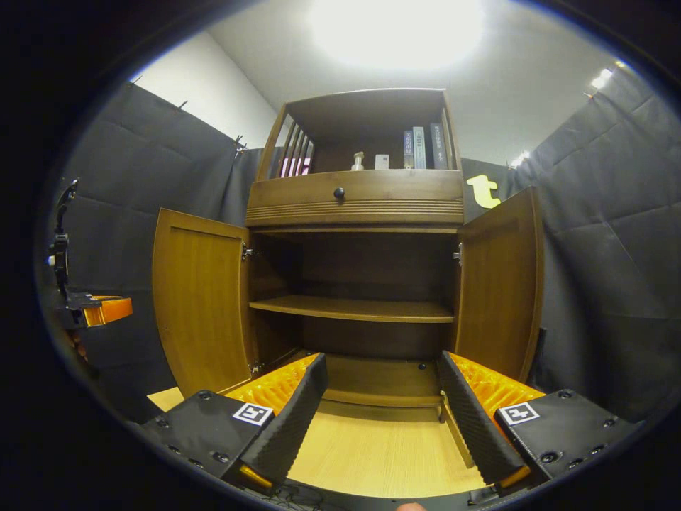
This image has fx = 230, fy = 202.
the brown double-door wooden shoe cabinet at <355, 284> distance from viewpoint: 88 centimeters.
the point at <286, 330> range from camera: 80 centimeters.
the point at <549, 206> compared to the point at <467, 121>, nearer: The point at <549, 206>.
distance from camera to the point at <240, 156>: 119 centimeters.
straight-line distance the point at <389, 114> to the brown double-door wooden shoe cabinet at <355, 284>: 76 centimeters.
